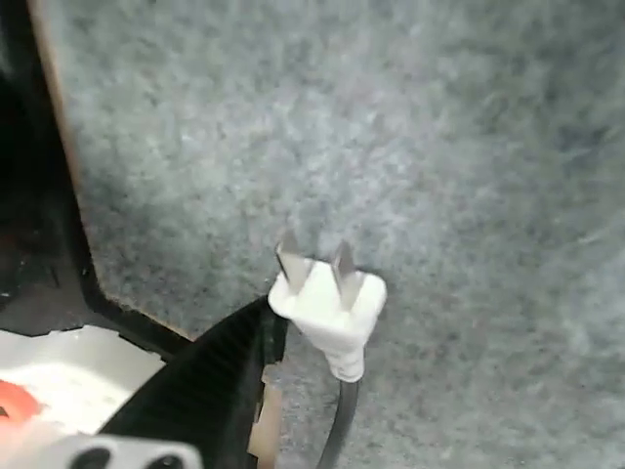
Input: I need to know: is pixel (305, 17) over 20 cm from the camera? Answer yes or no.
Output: No.
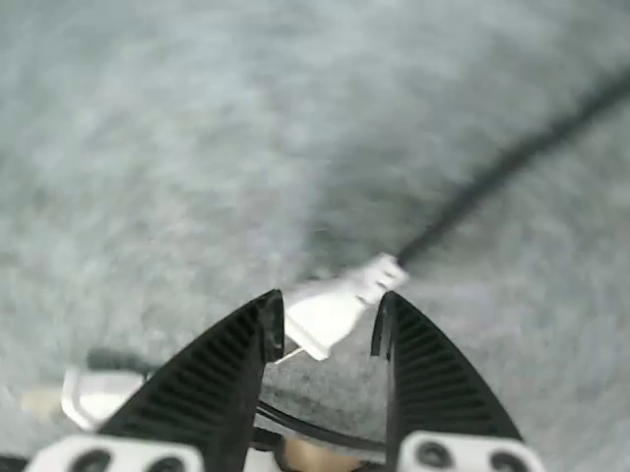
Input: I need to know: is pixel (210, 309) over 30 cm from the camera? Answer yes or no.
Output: No.
